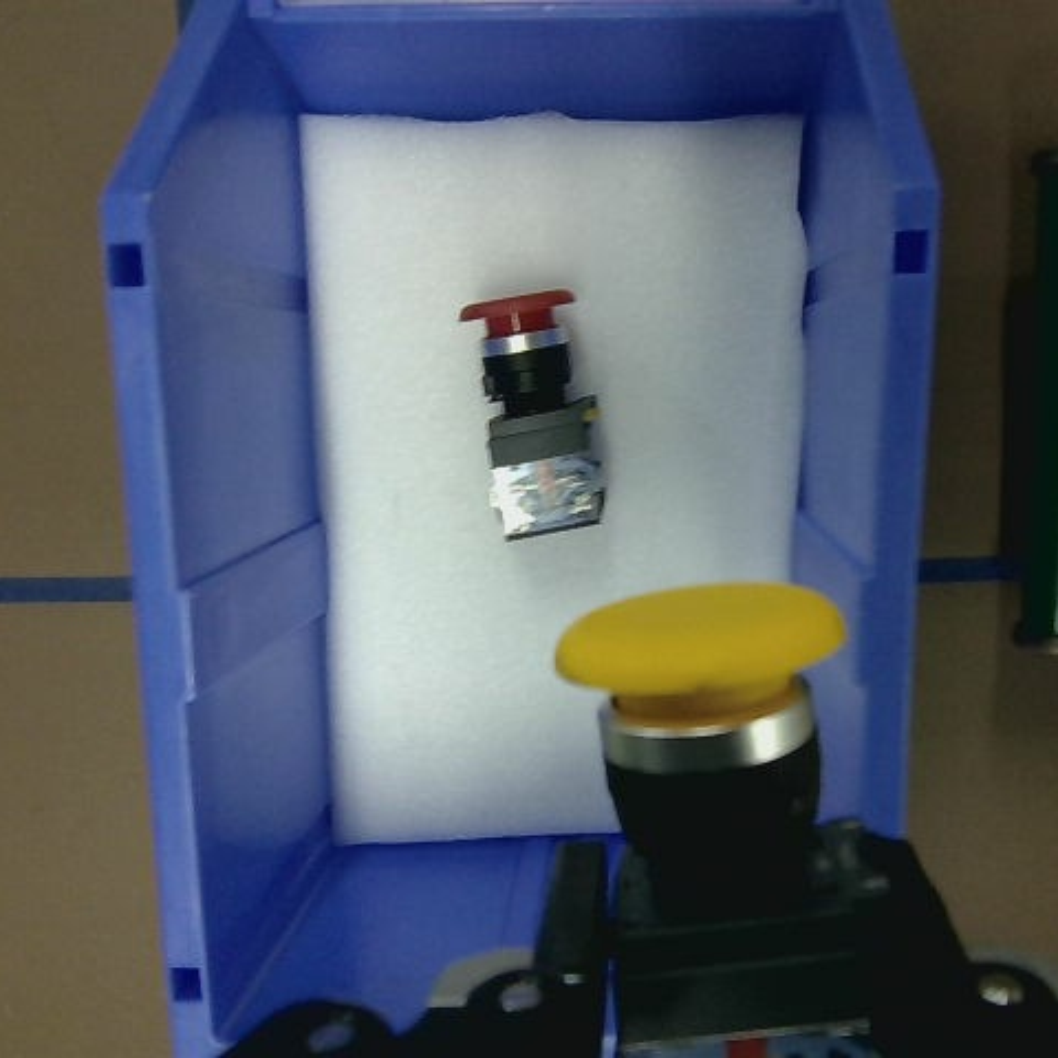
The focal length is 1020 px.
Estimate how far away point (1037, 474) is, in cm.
33.9
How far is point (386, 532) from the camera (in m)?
0.365
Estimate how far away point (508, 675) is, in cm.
37.5
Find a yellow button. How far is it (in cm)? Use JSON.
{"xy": [717, 640], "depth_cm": 13.8}
